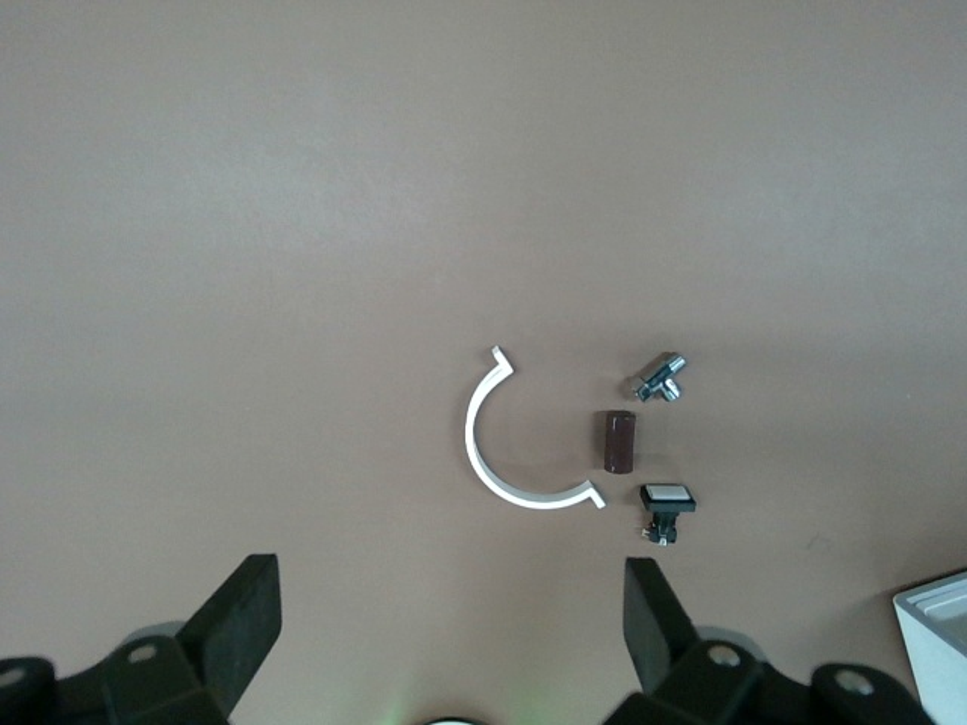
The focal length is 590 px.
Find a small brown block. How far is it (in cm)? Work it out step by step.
Pixel: (617, 441)
Opposite edges: (617, 473), (620, 411)
Span in the image = √((620 - 617)² + (473 - 411)²) = 62 px
Physical span ≈ 6.4 cm
Depth = focal length · physical span / span in the image = 590 · 6.4 / 62 = 60.9 cm
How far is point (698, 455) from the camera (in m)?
0.62
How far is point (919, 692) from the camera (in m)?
0.67
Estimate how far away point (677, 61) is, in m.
0.55
